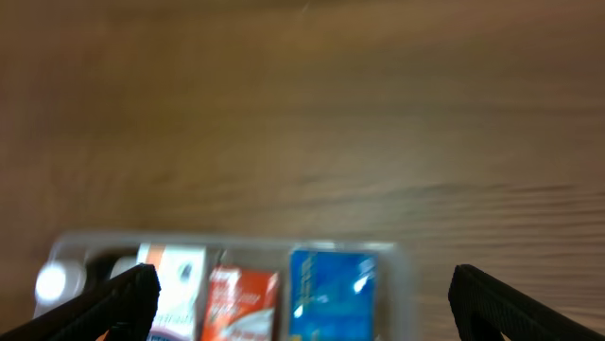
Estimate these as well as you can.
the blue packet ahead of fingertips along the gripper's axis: 15.5 centimeters.
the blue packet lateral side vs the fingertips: Right.
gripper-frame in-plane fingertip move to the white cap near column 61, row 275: Left by 20.2 centimeters, down by 11.7 centimeters.
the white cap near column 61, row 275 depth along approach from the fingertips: 12.3 centimeters.
